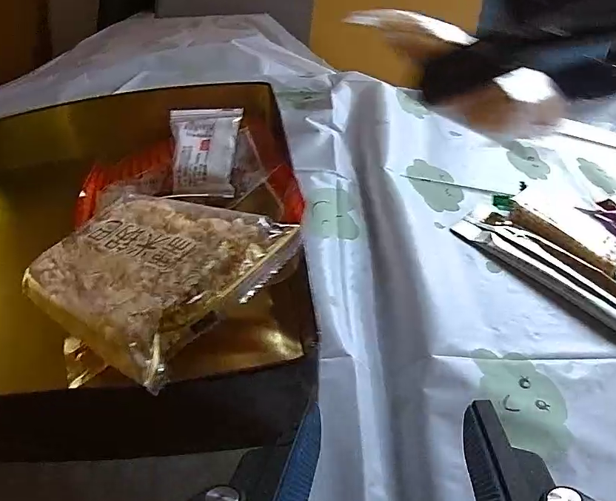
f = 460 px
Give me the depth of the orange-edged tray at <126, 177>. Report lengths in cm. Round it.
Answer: I'd say 31 centimeters.
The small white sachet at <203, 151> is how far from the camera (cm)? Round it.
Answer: Estimated at 28 centimeters.
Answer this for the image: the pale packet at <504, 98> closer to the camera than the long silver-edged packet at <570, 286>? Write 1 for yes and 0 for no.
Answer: 1
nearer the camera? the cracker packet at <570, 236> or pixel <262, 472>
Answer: That would be pixel <262, 472>.
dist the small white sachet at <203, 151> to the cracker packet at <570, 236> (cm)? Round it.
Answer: It's about 25 centimeters.
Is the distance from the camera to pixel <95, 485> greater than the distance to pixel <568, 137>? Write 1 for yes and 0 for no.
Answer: 0
